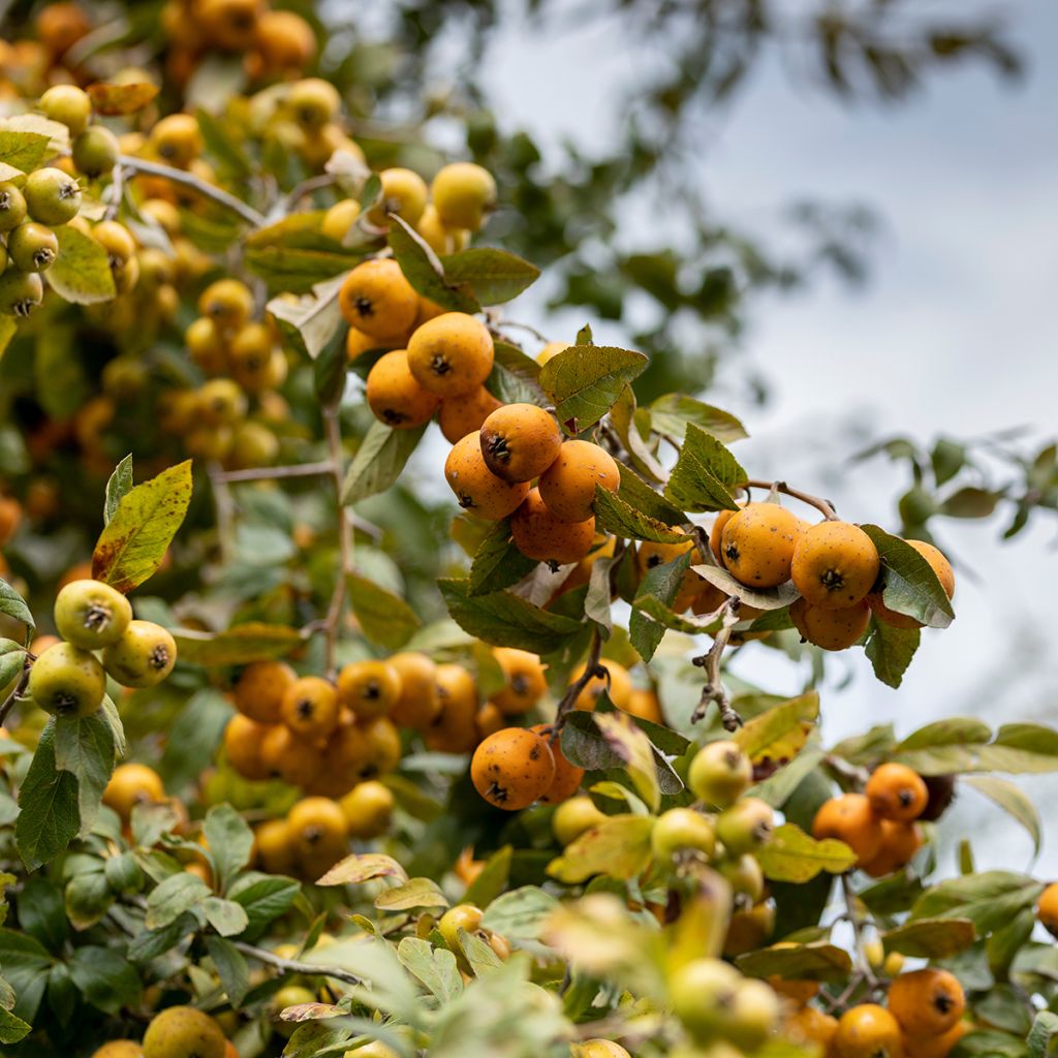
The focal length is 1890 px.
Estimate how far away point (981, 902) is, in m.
0.544
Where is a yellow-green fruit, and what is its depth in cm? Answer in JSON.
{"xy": [91, 614], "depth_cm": 43.5}
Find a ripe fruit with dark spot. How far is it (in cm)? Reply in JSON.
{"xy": [450, 353], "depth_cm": 48.0}
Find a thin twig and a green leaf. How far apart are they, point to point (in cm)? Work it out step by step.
Thin twig: pixel (195, 185), depth ~ 60.8 cm
Green leaf: pixel (505, 618), depth ~ 48.6 cm
Offset in the image plane ~ 16.7 cm
Depth offset = 60.8 - 48.6 = 12.2 cm
Straight-line distance = sqrt(offset in the image plane**2 + depth offset**2) = sqrt(16.7**2 + 12.2**2) = 20.7 cm
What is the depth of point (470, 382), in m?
0.487
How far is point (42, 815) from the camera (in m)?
0.450
